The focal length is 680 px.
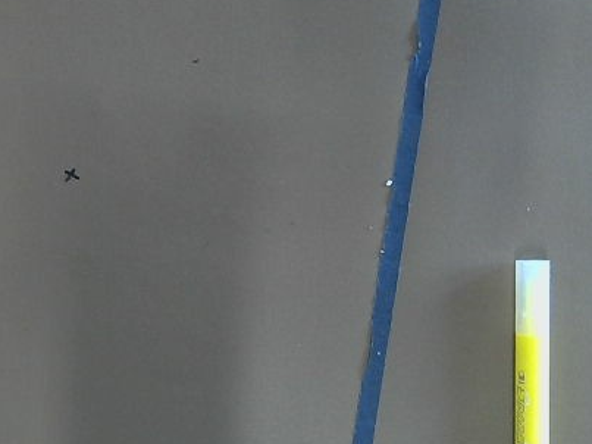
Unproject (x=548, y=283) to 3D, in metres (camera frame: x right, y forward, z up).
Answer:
(0.122, 0.335, -0.030)

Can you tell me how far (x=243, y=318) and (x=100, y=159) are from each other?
4.25 inches

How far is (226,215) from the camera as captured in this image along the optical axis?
0.341m

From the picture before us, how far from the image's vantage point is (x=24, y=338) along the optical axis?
1.121 feet

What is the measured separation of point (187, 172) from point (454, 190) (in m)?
0.132

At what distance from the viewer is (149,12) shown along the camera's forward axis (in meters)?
0.342

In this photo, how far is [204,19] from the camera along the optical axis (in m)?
0.341

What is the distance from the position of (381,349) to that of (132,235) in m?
0.138

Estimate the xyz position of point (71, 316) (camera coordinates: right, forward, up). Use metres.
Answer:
(-0.116, 0.342, -0.049)

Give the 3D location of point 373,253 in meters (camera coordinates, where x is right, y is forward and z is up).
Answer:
(0.038, 0.339, -0.016)

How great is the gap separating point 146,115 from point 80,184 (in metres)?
0.049

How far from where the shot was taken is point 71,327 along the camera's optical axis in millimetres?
341

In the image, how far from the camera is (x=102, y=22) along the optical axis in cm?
34.2

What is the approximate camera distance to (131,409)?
1.117 feet

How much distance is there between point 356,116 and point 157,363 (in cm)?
15.9

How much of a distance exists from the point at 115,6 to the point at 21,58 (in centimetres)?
5.4

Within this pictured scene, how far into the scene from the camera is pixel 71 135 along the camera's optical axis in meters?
0.342

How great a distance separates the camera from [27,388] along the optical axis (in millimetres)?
341
